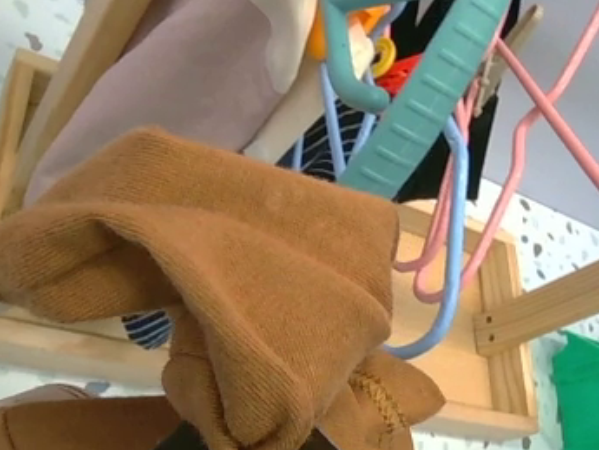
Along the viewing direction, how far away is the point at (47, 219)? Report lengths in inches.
3.9
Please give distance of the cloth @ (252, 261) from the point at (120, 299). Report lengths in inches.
0.9
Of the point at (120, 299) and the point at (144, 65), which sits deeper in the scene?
point at (144, 65)
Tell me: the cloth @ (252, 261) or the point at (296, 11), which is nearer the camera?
cloth @ (252, 261)
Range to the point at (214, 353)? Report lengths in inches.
3.8
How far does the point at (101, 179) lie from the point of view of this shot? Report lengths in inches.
4.2
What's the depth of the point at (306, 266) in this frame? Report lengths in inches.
4.4
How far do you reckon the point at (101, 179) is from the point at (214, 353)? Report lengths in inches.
1.3
